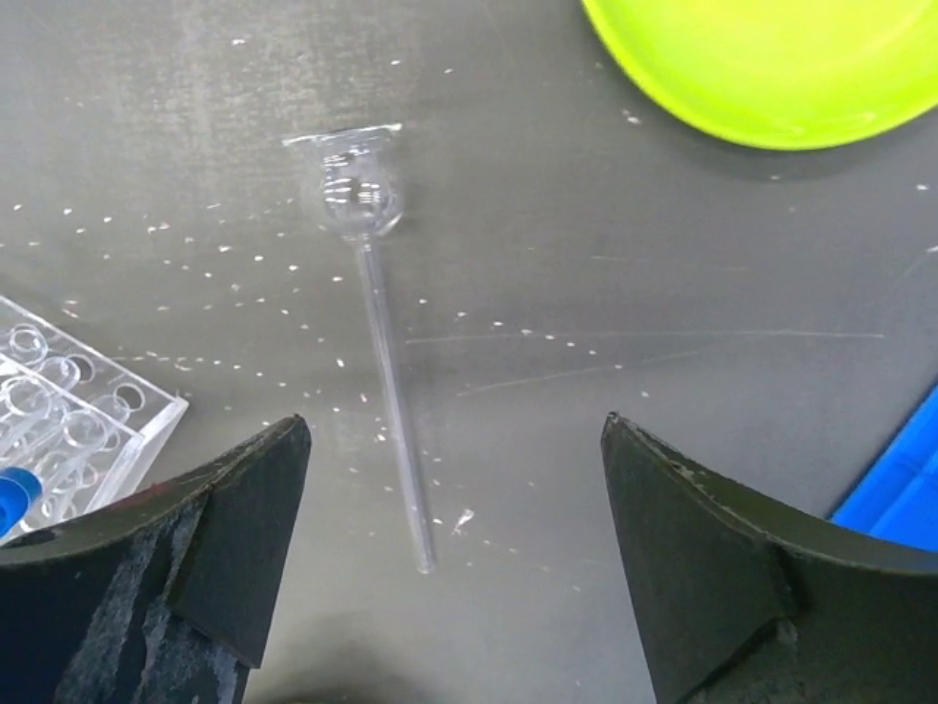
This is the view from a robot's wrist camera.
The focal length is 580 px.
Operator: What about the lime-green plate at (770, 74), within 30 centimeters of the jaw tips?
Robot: Yes
